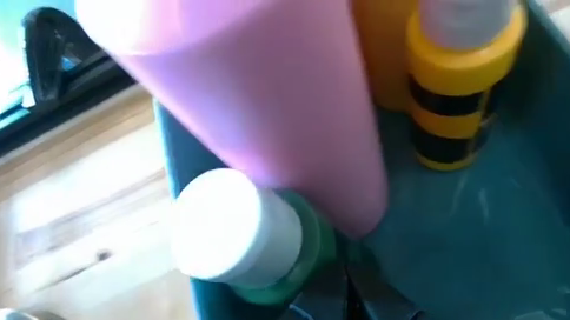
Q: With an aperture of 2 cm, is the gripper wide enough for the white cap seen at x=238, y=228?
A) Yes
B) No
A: B) No
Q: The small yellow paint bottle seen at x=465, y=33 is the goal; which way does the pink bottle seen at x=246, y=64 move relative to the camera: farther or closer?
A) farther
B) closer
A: A) farther
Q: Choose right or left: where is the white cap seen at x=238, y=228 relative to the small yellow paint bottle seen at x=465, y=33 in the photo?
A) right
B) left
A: B) left
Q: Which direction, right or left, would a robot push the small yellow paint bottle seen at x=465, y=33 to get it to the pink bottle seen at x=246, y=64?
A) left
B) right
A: A) left
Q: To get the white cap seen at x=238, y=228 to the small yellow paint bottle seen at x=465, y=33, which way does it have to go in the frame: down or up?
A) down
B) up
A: B) up
